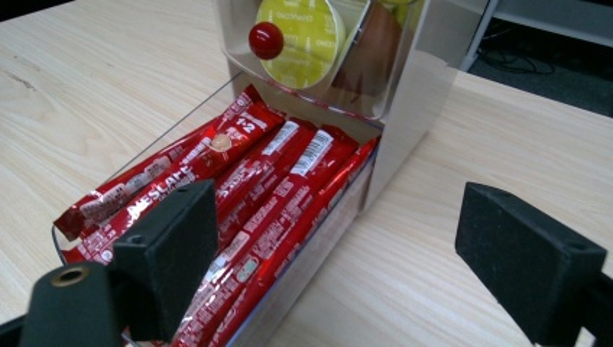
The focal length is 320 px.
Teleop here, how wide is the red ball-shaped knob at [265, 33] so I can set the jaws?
about 1.6 centimeters
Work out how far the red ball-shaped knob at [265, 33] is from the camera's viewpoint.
about 14.8 centimeters
